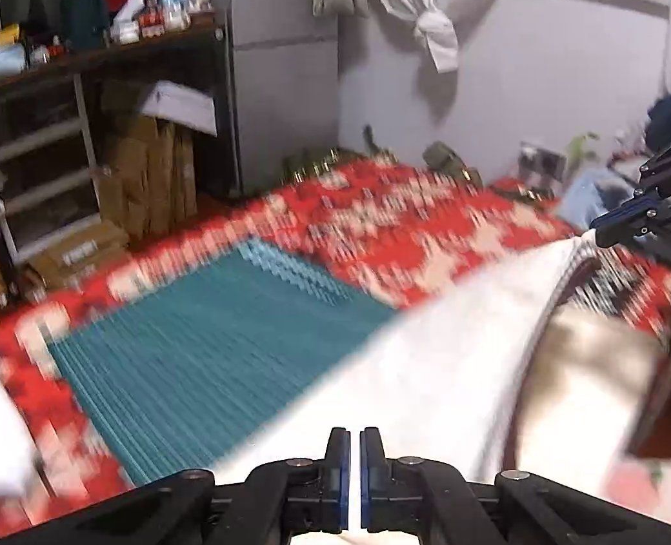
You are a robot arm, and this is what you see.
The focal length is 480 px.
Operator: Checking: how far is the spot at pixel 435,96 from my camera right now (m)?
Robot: From the viewpoint of this photo, the spot at pixel 435,96 is 1.821 m away.
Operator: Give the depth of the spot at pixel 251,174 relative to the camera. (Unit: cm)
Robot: The depth of the spot at pixel 251,174 is 181.0 cm.
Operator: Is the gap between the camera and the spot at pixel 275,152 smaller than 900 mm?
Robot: No
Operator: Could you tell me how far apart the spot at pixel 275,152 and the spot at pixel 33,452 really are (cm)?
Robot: The vector from the spot at pixel 275,152 to the spot at pixel 33,452 has a length of 164.7 cm.
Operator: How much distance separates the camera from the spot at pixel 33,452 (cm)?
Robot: Looking through the camera, the spot at pixel 33,452 is about 29.5 cm away.
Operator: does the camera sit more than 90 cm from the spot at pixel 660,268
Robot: No
